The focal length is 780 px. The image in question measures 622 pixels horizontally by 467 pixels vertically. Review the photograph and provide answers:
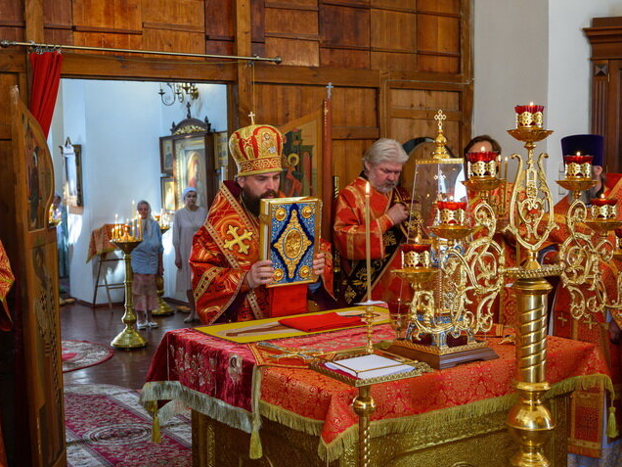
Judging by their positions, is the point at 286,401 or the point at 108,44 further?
the point at 108,44

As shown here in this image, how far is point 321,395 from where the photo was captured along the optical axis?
2.41 m

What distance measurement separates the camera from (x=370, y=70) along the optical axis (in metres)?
6.49

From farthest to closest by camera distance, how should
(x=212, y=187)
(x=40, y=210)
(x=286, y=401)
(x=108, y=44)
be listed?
(x=212, y=187) > (x=108, y=44) > (x=40, y=210) > (x=286, y=401)

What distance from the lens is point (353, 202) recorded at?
4.78 m

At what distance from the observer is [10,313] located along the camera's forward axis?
434cm

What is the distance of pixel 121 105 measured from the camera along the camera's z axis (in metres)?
11.7

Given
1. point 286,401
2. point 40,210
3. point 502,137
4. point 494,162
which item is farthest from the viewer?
point 502,137

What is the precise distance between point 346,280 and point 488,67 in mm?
2940

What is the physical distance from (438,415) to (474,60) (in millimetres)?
5023

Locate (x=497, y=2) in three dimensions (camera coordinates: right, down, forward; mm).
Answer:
(1590, -1975, 6786)

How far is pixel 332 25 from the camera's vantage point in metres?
6.29

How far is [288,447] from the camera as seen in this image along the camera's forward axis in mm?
2696

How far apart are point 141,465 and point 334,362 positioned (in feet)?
9.59

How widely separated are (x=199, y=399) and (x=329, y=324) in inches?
24.0

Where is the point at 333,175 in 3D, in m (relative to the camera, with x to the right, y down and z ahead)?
(0.17, -0.43, 5.85)

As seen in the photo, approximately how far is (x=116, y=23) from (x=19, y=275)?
197cm

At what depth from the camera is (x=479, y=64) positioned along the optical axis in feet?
22.9

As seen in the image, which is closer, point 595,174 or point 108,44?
point 595,174

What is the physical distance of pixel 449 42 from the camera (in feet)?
22.9

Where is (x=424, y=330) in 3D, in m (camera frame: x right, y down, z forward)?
(0.38, 0.33, 2.65)

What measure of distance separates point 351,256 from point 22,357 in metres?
2.01

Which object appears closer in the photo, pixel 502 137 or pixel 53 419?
pixel 53 419
